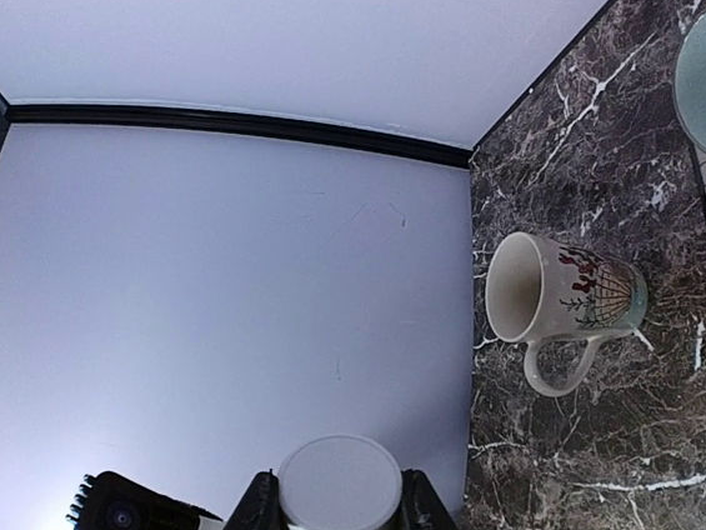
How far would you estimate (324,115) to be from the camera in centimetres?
73.7

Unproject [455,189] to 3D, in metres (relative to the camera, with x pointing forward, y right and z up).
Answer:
(0.809, 0.199, 0.147)

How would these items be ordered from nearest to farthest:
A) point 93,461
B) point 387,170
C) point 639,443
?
point 639,443 < point 93,461 < point 387,170

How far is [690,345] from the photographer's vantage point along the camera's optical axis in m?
0.277

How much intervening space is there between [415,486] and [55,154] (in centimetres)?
85.9

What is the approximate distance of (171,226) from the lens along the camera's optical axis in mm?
677

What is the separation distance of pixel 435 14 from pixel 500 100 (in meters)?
0.212

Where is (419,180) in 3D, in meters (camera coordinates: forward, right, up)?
(0.799, 0.126, 0.160)

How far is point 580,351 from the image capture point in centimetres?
42.2

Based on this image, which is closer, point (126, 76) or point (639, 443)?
point (639, 443)

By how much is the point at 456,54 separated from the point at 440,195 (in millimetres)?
298

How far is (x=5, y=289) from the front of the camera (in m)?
0.579

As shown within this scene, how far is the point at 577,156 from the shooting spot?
1.493ft

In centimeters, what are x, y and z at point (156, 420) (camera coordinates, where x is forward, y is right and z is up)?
(59.1, -30.6, -24.3)

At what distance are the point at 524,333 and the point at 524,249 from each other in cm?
7.7

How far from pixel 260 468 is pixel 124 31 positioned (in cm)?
70.4

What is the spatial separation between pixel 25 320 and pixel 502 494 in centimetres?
79.9

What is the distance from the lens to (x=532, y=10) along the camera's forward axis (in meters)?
0.450

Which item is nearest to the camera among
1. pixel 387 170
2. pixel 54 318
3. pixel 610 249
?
pixel 610 249

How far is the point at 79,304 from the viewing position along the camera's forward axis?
607 millimetres

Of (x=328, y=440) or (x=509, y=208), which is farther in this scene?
(x=509, y=208)

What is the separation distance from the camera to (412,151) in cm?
79.0
